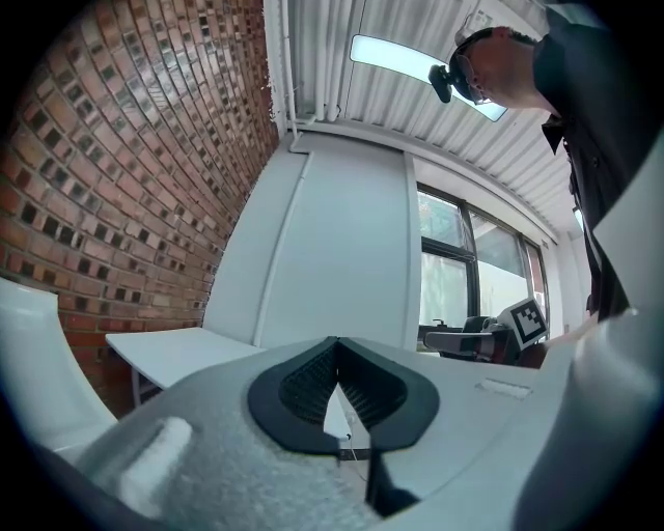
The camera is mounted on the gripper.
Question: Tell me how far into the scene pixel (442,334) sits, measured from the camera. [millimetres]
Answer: 201

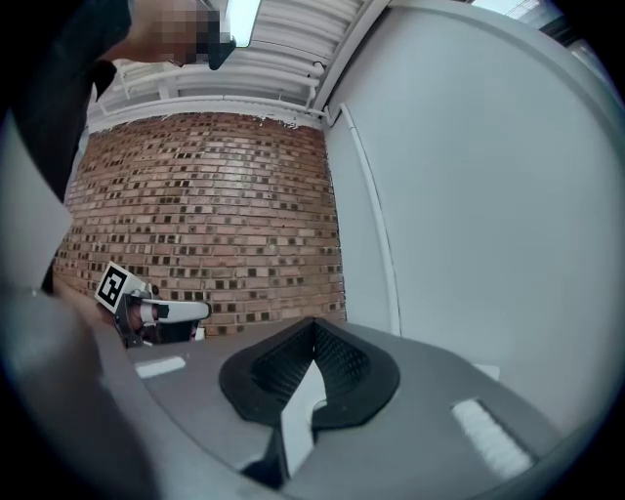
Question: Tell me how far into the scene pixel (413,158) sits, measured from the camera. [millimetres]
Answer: 483

